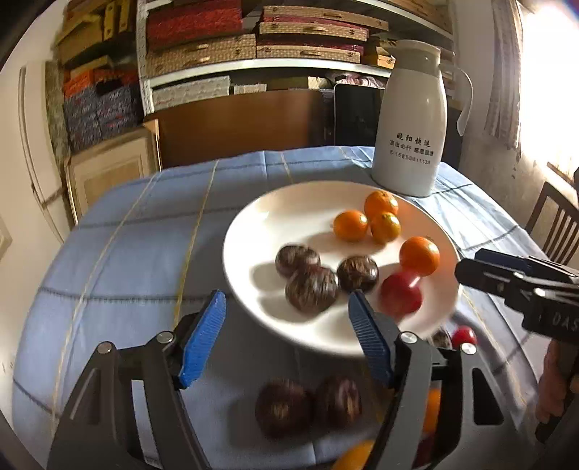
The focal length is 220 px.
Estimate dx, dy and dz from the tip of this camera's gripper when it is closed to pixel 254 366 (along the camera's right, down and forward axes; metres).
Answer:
(-0.024, 0.067, 0.023)

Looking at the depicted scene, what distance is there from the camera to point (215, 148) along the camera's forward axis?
97.7 cm

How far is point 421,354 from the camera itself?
60 millimetres

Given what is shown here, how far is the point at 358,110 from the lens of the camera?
0.944 metres

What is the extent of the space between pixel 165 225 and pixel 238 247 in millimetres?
161

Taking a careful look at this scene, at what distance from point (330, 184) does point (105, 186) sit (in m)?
1.152

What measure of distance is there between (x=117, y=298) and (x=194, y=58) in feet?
3.441

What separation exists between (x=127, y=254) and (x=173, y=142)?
2.889 ft

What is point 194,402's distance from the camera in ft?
0.411

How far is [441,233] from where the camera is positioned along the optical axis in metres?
0.224

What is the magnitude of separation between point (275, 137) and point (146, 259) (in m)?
0.942

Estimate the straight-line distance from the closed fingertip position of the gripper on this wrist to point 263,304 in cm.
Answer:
5.9

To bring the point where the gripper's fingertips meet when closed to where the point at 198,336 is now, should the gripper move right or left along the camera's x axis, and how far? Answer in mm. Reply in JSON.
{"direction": "left", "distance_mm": 35}

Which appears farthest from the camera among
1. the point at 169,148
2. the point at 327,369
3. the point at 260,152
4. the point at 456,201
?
the point at 169,148

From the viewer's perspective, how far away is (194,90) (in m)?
0.842

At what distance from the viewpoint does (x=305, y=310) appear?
0.172 m

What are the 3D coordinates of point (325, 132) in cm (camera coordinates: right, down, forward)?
(20.3, -54.8, 104.7)

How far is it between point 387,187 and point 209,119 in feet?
2.936

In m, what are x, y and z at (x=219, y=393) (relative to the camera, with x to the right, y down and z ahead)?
(-0.051, 0.119, 0.134)

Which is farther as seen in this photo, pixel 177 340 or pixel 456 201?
pixel 456 201

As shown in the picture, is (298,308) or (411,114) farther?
(411,114)

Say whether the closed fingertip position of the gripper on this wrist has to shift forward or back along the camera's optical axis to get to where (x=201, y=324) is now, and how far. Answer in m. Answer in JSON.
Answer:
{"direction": "back", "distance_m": 0.046}

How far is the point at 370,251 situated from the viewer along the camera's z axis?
245 mm

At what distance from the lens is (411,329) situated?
0.499ft

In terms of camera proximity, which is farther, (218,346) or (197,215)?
(197,215)

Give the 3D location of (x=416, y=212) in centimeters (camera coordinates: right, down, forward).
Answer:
(17.8, -3.5, 26.5)

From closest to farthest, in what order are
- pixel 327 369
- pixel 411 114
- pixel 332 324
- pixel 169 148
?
pixel 327 369 → pixel 332 324 → pixel 411 114 → pixel 169 148
